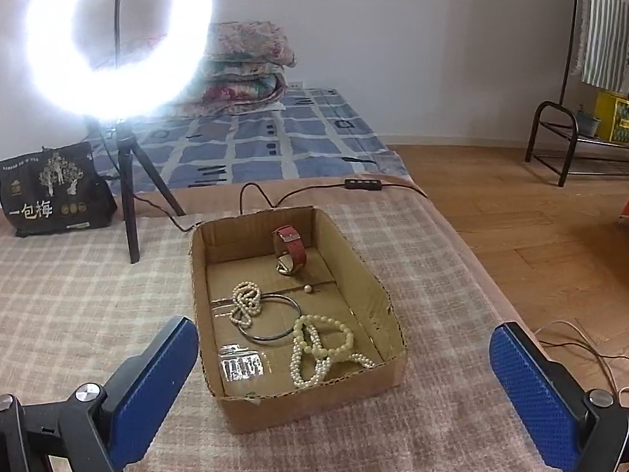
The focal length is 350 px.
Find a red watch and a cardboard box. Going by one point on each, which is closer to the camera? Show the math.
Red watch: at (292, 251), depth ≈ 39.8 cm
Cardboard box: at (247, 378), depth ≈ 29.5 cm
Comparison: 29.5 < 39.8
Closer to the camera: cardboard box
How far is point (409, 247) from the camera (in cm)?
49.0
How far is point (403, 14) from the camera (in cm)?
149.2
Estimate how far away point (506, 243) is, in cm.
109.7
